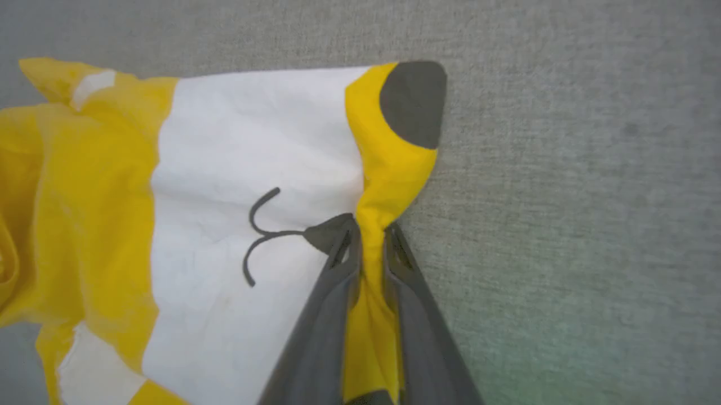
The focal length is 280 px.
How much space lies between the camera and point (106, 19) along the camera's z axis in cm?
15.6

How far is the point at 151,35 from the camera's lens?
0.473 feet

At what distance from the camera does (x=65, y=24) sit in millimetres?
171

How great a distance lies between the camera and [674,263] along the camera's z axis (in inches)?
2.73

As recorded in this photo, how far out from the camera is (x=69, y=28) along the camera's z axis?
168mm

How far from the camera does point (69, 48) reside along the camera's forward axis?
16.7cm
